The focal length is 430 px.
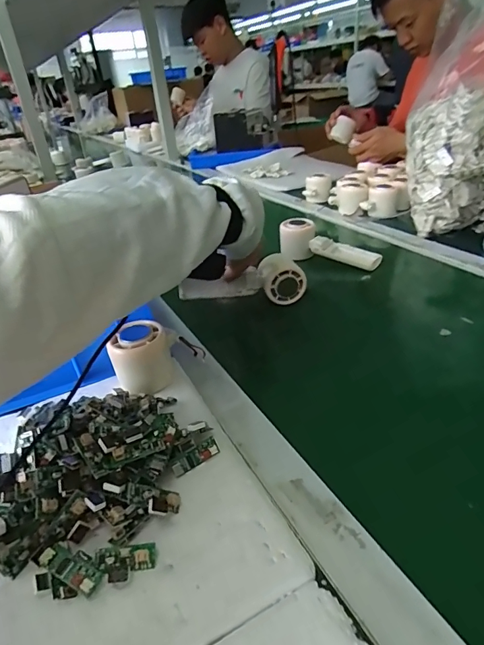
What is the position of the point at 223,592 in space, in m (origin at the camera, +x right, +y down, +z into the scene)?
(-0.011, 0.160, 0.252)

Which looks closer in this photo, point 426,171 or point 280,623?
point 280,623

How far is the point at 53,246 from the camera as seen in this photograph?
0.798ft

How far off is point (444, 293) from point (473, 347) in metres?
0.115

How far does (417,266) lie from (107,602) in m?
0.707

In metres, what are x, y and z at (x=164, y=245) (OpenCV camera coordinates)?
(-0.057, -0.057, 0.315)

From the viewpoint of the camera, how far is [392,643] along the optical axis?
231mm

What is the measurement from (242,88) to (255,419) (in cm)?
190.3

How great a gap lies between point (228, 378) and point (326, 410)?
0.459 m

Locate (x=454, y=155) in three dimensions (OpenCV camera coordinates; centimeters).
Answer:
(33.4, -26.1, 66.7)

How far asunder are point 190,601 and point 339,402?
641 mm

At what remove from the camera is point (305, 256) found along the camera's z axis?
0.693 metres

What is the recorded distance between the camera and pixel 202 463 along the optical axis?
0.332 m

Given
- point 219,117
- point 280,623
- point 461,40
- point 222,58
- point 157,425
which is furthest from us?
point 222,58

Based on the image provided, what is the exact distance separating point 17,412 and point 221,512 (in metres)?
0.236

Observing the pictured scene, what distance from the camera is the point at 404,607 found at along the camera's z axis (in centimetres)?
24.5

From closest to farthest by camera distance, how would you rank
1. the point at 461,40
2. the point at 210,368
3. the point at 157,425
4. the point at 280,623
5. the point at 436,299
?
the point at 280,623
the point at 157,425
the point at 210,368
the point at 461,40
the point at 436,299

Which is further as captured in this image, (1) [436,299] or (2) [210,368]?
(1) [436,299]

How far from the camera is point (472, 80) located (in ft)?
2.323

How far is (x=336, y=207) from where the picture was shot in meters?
0.854

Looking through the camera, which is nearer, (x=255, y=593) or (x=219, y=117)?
(x=255, y=593)

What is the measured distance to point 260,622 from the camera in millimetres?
237

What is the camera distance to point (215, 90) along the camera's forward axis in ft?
6.202
